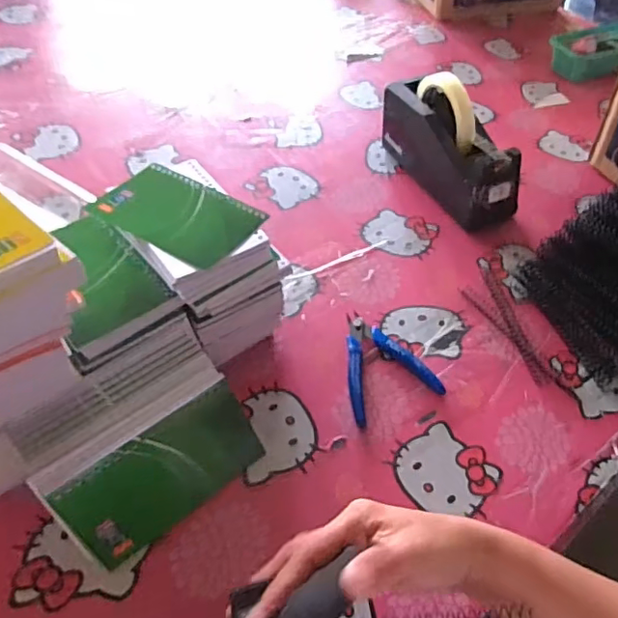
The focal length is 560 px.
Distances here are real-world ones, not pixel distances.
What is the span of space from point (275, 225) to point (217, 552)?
1.140 feet

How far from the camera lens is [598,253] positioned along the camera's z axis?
0.533m

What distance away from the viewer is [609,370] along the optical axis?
0.486 metres

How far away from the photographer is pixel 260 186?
70.4 cm

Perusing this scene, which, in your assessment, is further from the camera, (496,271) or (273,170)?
(273,170)

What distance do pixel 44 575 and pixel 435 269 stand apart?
42.5 cm

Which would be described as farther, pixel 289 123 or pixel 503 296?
pixel 289 123

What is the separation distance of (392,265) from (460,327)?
0.109m

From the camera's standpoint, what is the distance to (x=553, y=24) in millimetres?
1045

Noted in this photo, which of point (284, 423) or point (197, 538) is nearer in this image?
point (197, 538)

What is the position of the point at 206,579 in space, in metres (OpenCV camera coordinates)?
(-0.067, 0.193, 0.423)

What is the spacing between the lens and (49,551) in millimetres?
443

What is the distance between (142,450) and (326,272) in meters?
0.265

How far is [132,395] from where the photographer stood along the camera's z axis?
0.440 meters

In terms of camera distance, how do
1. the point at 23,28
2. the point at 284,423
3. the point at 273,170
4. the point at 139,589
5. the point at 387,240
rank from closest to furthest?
the point at 139,589 → the point at 284,423 → the point at 387,240 → the point at 273,170 → the point at 23,28

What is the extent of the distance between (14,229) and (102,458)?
155 millimetres

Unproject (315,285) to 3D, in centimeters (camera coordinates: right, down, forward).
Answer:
(1.3, -2.5, 59.2)

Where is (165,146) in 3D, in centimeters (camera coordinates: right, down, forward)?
(-17.1, -20.8, 76.4)

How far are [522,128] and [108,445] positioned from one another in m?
0.675

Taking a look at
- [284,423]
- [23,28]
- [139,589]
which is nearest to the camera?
[139,589]

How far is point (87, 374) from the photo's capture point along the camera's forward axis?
447mm

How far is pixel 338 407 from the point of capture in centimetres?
49.7

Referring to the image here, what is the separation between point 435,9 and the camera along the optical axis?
3.330 ft
